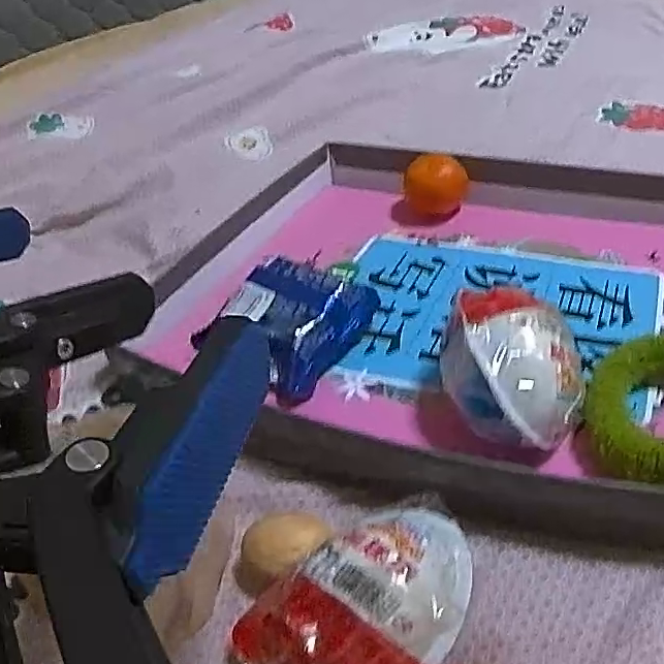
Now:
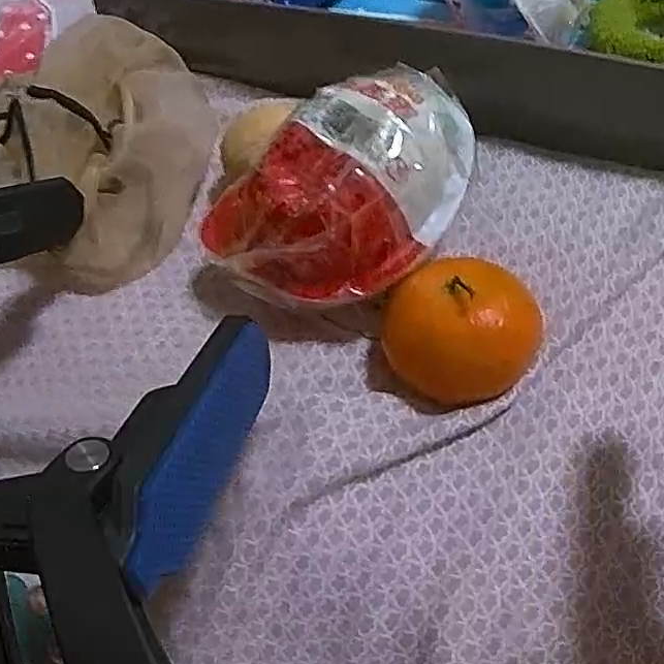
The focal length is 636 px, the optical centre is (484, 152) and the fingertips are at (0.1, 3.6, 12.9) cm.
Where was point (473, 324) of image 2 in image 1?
out of view
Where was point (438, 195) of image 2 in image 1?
[439, 628]
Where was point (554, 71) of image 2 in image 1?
[547, 487]
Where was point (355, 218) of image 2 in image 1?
out of view
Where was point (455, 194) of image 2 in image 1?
[456, 622]
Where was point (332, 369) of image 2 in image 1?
out of view
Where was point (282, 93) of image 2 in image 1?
[294, 473]
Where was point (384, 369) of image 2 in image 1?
out of view
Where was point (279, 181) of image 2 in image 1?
[300, 629]
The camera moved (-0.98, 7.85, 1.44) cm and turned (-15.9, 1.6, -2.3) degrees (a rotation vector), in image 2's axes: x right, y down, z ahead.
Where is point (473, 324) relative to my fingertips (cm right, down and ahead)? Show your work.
In image 1: out of view, so can't triangulate
Depth ≈ 13.6 cm
Right of the camera = (x − centre x) × depth ÷ focal length = (473 − 484) × 13.6 ÷ 636 = -0.2 cm
Down from the camera = (y − centre y) × depth ÷ focal length = (324 − 152) × 13.6 ÷ 636 = 3.7 cm
From the fingertips = (right, down, depth) − fingertips = (-0.2, 3.7, 13.6) − (0.1, 3.6, 12.9) = (-0.3, 0.1, 0.7) cm
If I closed now, would that point be between the fingertips? maybe
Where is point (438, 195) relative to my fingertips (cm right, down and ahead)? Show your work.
In image 1: (439, 628)
Lens distortion: too large to triangulate
Depth ≈ 15.5 cm
Right of the camera = (x − centre x) × depth ÷ focal length = (438 − 484) × 15.5 ÷ 636 = -1.1 cm
Down from the camera = (y − centre y) × depth ÷ focal length = (195 − 152) × 15.5 ÷ 636 = 1.0 cm
From the fingertips = (right, down, depth) − fingertips = (-1.1, 1.0, 15.5) − (0.1, 3.6, 12.9) = (-1.2, -2.6, 2.6) cm
If I closed now, would that point be between the fingertips? no
